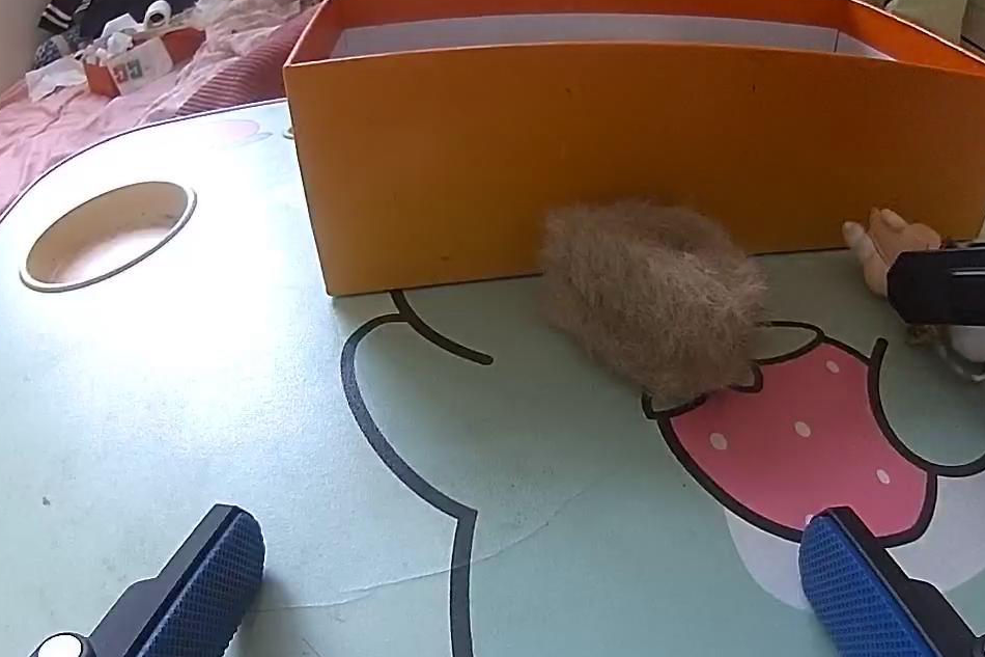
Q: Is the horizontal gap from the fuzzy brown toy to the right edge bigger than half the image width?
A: no
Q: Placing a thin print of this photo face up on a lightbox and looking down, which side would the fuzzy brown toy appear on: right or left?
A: right
